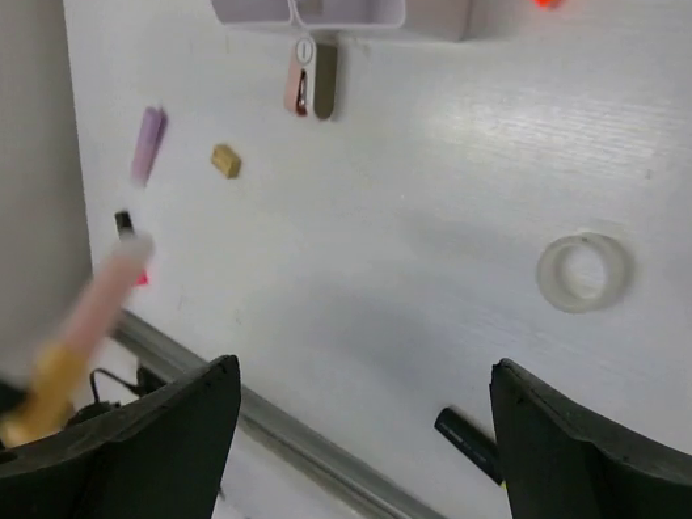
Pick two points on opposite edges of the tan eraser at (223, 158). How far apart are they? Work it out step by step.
Actual span ≈ 3.8 cm
Edge pixels: (214, 147), (237, 174)
Span in pixels = sqrt((237 - 214)^2 + (174 - 147)^2) = 35 px
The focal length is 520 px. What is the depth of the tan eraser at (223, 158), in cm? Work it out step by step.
Distance = focal length * actual span / span in pixels = 520 * 3.8 / 35 = 56.5 cm
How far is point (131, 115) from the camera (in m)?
0.651
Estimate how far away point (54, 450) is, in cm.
8.1
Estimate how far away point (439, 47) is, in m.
0.367
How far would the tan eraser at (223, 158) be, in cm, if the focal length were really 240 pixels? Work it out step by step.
Distance = focal length * actual span / span in pixels = 240 * 3.8 / 35 = 26.1 cm
